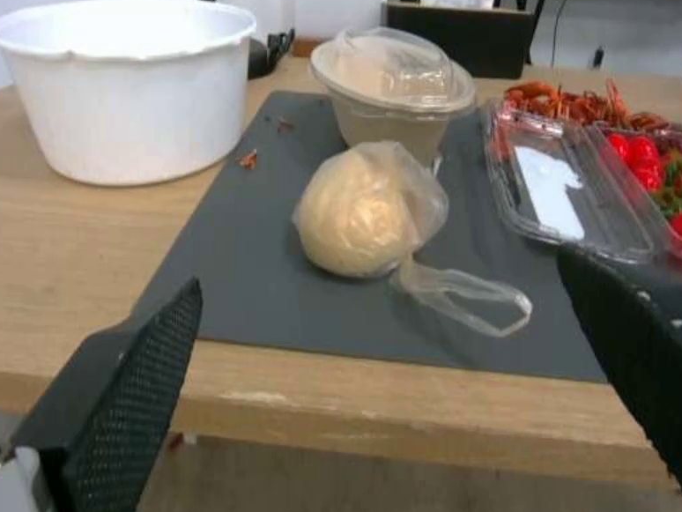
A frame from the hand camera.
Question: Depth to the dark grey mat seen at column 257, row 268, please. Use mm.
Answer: Around 297mm.

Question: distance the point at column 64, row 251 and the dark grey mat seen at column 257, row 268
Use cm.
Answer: Around 14.4cm.

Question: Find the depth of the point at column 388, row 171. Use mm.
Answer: Around 276mm.

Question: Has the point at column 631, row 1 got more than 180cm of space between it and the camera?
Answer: Yep.

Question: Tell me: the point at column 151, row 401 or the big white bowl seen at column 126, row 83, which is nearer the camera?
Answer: The point at column 151, row 401.

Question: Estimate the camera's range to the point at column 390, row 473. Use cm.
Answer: Around 106.6cm.

